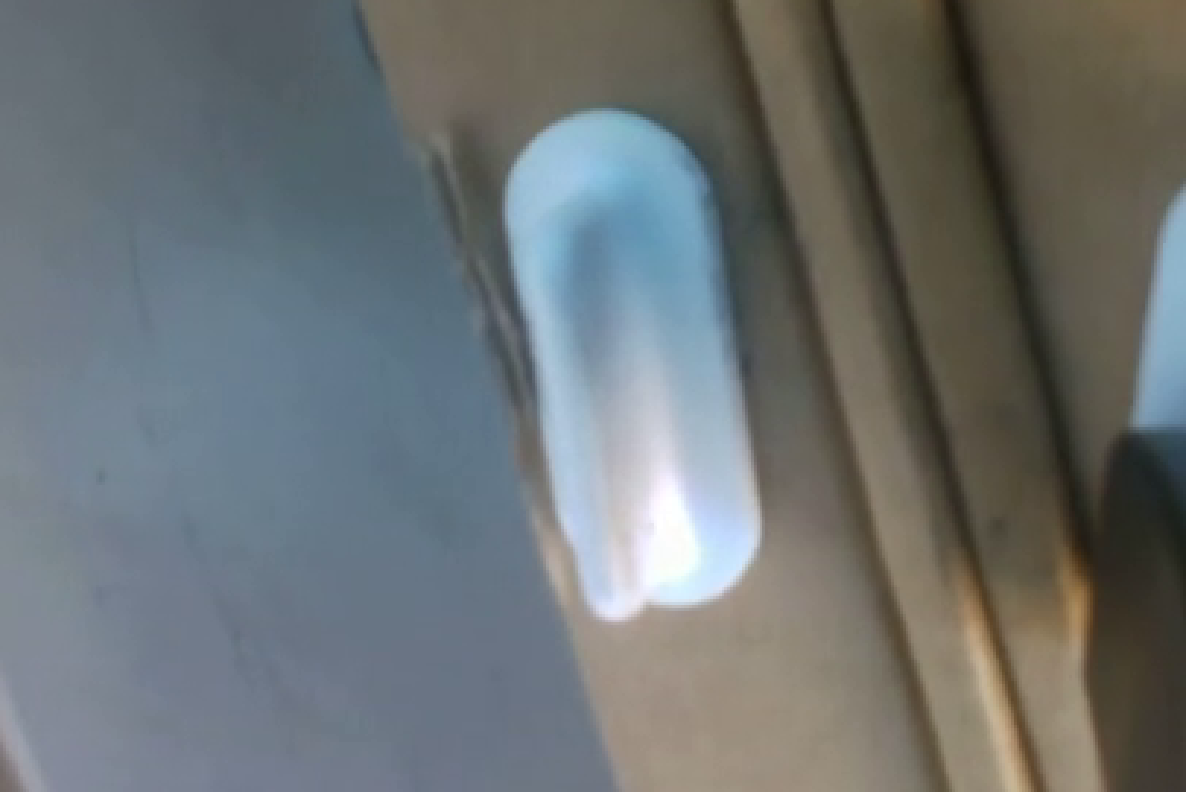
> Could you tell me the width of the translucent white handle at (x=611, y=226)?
approximately 1.5cm
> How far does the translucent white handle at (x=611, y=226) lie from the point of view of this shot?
approximately 12.2cm
